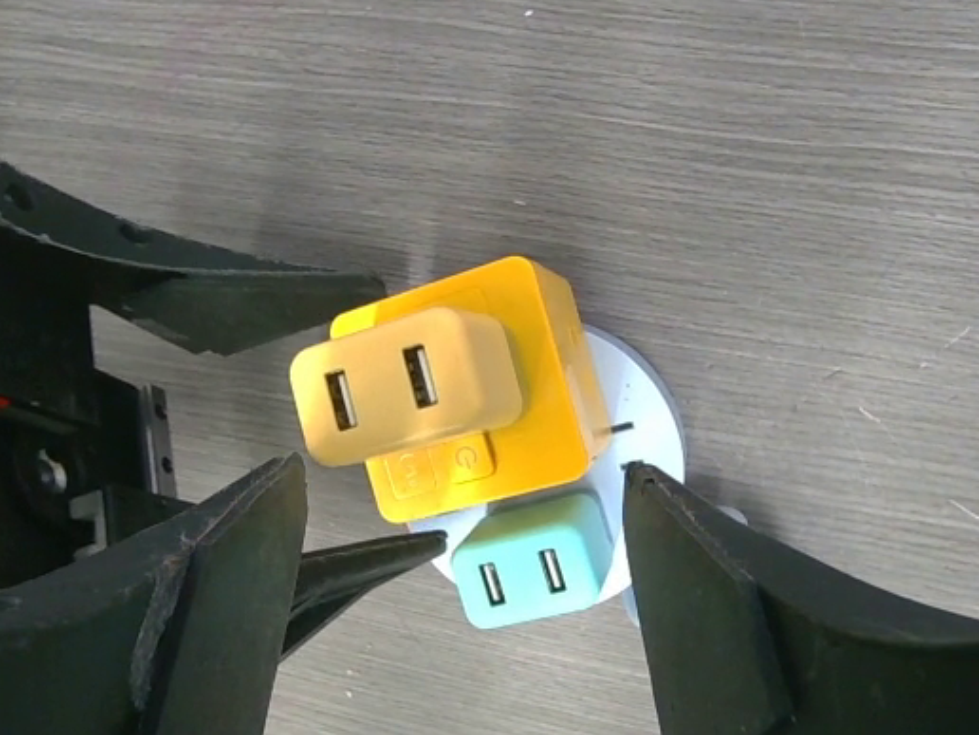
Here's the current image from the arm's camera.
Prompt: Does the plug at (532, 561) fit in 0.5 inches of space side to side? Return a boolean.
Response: False

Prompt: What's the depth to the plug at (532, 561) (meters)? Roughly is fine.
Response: 0.21 meters

